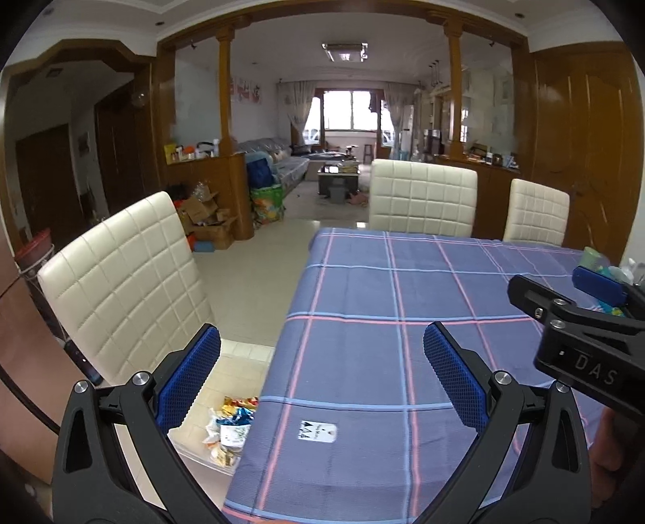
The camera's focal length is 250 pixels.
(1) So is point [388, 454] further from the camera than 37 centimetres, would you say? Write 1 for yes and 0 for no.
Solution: 0
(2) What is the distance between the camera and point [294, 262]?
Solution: 206.2 centimetres
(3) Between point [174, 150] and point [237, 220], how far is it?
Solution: 107.7 centimetres
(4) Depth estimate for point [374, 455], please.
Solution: 21.1 centimetres
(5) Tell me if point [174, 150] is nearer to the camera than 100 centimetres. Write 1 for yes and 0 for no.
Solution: 0
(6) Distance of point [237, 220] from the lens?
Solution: 231.9 centimetres
